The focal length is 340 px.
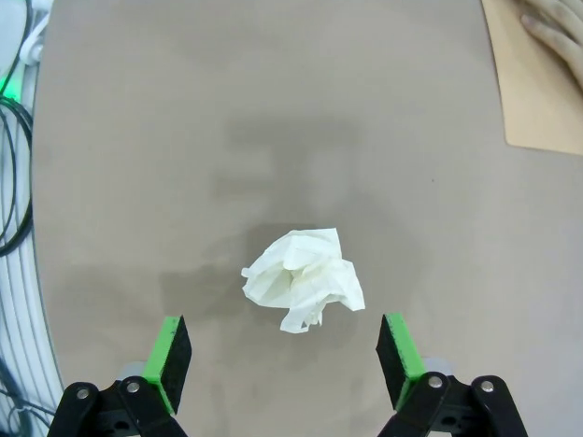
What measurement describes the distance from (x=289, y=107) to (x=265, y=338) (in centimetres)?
14.2

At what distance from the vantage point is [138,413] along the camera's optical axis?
0.241 ft

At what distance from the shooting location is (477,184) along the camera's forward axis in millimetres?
201

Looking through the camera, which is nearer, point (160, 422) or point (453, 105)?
point (160, 422)

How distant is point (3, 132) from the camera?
0.318m

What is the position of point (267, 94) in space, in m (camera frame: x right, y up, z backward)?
(-0.014, 0.074, -0.194)

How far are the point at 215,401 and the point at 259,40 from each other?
0.239 m

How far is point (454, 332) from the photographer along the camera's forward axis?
0.678ft

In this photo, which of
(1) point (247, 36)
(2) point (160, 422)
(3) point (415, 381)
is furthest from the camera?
(1) point (247, 36)

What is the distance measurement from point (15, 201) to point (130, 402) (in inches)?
15.66

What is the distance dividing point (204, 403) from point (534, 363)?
0.865 ft

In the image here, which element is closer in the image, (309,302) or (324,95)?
(309,302)

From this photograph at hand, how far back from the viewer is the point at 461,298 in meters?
0.205

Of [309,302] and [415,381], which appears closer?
[415,381]

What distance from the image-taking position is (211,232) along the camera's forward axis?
19.8 cm

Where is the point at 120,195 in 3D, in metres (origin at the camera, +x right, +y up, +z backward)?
(-0.108, 0.015, -0.195)

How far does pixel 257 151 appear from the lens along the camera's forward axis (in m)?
0.196

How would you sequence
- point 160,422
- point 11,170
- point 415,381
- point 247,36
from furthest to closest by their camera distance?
point 11,170
point 247,36
point 415,381
point 160,422

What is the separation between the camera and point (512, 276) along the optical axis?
0.675ft

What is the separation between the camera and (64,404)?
7.1 centimetres

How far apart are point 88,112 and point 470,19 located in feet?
0.907

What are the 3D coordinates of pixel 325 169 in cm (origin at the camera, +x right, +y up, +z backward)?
(2.0, 2.9, -19.8)

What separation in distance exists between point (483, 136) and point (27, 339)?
0.556 metres
